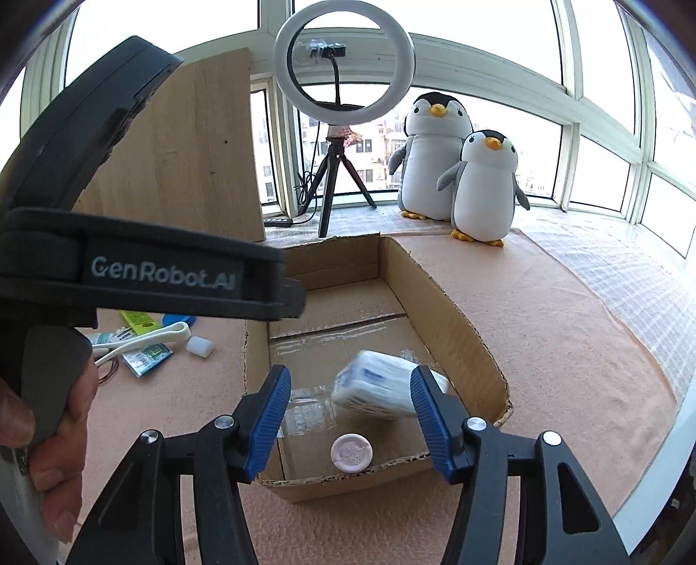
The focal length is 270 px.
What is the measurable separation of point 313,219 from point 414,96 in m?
0.397

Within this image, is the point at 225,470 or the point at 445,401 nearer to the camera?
the point at 225,470

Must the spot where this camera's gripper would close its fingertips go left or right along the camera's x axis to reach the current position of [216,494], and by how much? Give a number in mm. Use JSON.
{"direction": "left", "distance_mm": 33}

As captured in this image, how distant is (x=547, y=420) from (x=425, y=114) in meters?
0.537

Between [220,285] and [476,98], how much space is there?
76.7 cm

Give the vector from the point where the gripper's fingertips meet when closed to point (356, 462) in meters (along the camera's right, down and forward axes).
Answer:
(0.002, 0.040, -0.018)

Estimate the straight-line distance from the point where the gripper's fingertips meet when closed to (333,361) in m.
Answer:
0.125

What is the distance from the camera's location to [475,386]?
18.7 centimetres

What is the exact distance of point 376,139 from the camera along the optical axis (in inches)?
22.24

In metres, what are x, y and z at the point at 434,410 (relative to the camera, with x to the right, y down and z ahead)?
(0.030, 0.038, 0.085)

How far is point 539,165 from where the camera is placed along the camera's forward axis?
626 millimetres

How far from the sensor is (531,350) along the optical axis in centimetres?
24.4

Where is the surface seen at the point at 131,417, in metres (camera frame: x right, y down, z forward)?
(-0.227, 0.121, 0.192)

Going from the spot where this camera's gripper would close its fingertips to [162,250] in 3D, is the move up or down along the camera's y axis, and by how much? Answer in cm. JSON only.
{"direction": "up", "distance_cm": 4.8}

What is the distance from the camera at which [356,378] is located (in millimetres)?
163

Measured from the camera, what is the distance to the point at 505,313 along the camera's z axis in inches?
11.62

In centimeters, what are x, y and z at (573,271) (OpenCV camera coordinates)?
(41.8, -5.6, 37.0)

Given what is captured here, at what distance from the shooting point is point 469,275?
0.363 metres

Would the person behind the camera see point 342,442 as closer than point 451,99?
Yes

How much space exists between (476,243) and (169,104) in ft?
2.137

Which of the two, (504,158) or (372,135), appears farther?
(372,135)

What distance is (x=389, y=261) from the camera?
0.325 meters

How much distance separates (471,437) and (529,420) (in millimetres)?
178

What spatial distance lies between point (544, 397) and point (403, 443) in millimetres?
149

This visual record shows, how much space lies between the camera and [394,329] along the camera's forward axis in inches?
11.06

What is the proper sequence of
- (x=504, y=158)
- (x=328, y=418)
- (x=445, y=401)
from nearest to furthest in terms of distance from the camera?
(x=445, y=401) < (x=328, y=418) < (x=504, y=158)

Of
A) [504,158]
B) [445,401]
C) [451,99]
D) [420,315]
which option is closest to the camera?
[445,401]
